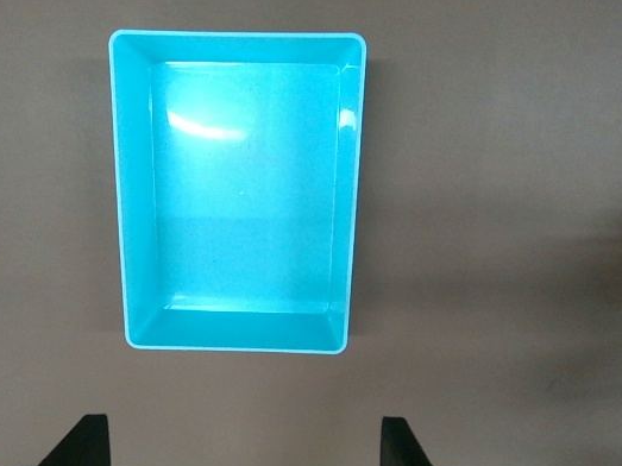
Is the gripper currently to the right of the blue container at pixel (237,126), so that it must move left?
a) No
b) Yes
b
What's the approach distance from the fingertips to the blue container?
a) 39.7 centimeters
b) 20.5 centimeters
a
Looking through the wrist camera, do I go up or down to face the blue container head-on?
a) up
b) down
a
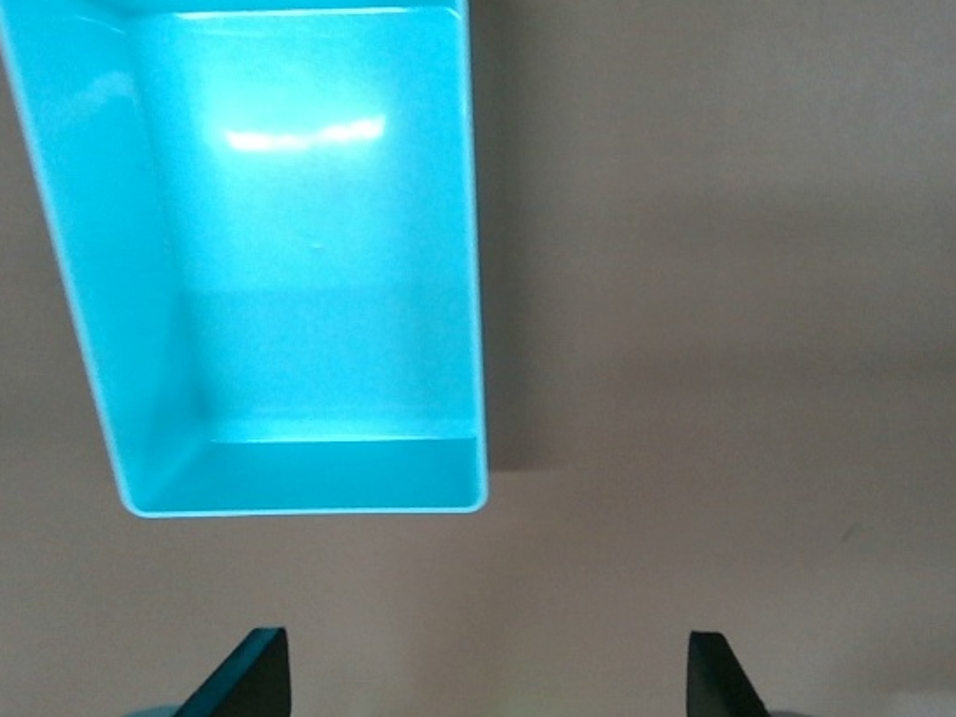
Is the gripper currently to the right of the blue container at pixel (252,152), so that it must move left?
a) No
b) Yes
b
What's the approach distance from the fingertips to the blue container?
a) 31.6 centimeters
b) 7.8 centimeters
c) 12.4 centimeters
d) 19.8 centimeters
a
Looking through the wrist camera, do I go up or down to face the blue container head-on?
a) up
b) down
a
